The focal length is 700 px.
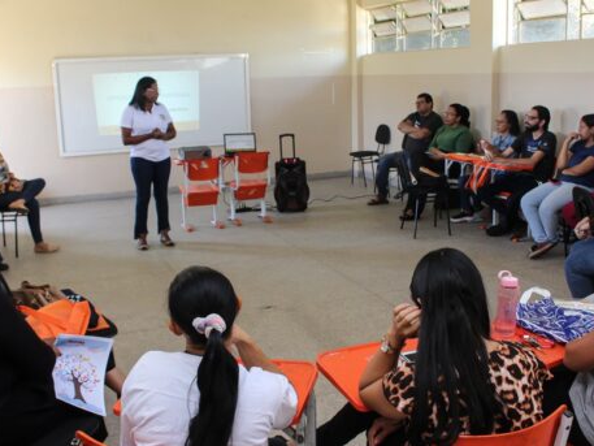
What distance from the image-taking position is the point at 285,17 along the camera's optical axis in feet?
29.1

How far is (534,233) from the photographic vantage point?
5.47 m

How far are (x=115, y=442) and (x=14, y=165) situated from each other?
5954 mm

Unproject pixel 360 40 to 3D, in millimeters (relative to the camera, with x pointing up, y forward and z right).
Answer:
(2383, 9213, 835)

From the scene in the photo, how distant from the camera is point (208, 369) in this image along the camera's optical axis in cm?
151

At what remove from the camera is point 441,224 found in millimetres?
6633

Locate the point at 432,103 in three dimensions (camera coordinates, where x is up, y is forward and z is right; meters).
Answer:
(1.28, 7.51, 1.45)

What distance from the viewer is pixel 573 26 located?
614cm

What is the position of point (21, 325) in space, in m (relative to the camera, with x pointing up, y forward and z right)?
(-0.28, 1.94, -0.75)

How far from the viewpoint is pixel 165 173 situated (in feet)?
19.0

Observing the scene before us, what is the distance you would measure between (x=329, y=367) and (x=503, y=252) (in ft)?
12.5

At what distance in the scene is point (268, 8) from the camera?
28.7 feet

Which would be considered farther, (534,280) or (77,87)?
(77,87)

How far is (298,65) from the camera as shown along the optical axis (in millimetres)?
9111

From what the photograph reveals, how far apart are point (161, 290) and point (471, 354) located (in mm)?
3451

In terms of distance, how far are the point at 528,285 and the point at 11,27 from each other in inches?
238

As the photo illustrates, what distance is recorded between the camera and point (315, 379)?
6.67 ft

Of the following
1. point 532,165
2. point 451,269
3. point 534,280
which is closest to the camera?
point 451,269

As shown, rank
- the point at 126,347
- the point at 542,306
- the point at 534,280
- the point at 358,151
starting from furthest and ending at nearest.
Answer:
the point at 358,151
the point at 534,280
the point at 126,347
the point at 542,306

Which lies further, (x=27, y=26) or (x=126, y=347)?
(x=27, y=26)

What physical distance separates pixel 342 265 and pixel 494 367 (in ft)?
12.0

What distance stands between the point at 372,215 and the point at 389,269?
2.00 metres

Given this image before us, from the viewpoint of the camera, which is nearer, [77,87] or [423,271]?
[423,271]
